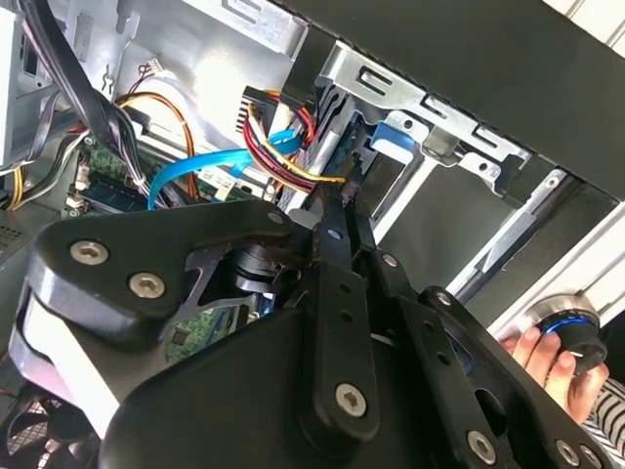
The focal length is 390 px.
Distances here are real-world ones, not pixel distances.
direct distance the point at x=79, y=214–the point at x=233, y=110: 16.4 cm
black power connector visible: YES
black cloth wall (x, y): Black cloth wall not visible
